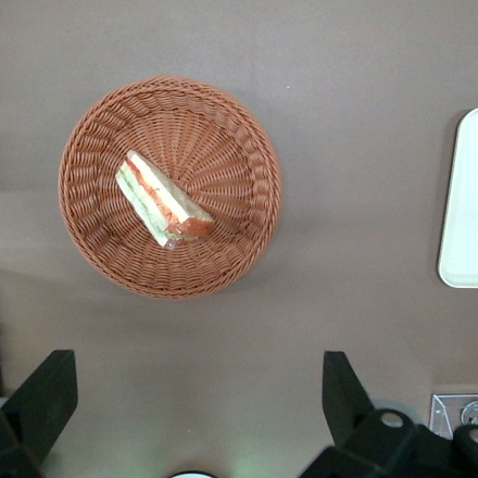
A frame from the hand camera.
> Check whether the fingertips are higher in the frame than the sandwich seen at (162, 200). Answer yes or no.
no
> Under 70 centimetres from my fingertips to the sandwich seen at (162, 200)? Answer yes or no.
yes
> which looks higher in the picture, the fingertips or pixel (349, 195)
pixel (349, 195)
